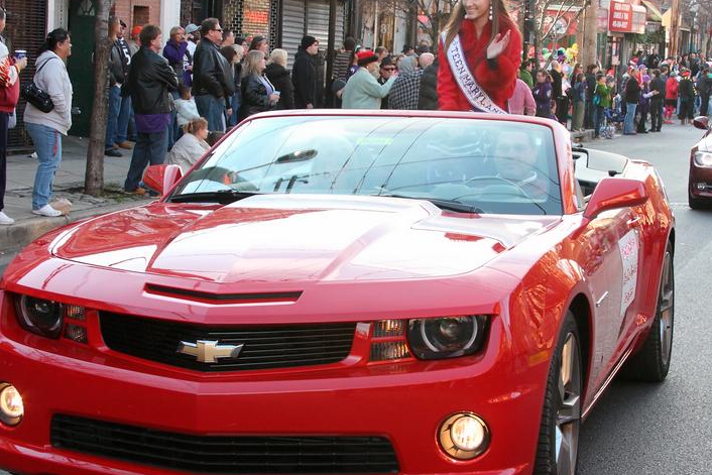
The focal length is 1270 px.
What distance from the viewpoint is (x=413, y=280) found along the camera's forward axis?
3890 mm

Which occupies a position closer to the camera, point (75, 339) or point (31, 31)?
point (75, 339)

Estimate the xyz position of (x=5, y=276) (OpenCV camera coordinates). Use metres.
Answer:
(-1.16, 0.13, 4.28)

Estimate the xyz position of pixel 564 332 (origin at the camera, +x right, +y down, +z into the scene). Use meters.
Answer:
(0.70, 0.32, 4.26)

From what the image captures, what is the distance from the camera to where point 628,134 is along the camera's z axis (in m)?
32.8

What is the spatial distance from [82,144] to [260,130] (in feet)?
44.1

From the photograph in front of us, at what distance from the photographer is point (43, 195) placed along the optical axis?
1174 cm

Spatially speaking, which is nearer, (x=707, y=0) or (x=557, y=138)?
(x=557, y=138)

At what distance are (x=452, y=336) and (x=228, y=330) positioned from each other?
26.4 inches

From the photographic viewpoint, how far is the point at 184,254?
4194mm

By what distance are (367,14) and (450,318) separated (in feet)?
90.3

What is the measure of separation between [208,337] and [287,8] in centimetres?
2320

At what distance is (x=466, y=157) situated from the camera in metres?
5.39

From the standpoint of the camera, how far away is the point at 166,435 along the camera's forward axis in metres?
3.88

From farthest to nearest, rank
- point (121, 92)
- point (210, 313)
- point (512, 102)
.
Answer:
point (121, 92), point (512, 102), point (210, 313)

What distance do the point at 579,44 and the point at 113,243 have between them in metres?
42.7

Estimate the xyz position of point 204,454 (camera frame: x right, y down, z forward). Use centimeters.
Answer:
(-46, 65, 386)

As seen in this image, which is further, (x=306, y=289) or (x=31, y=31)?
(x=31, y=31)

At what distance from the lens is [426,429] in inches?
149

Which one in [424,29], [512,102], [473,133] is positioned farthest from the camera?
[424,29]

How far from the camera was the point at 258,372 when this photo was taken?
379 cm

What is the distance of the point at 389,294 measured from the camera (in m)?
3.82

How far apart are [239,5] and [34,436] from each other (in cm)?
2109
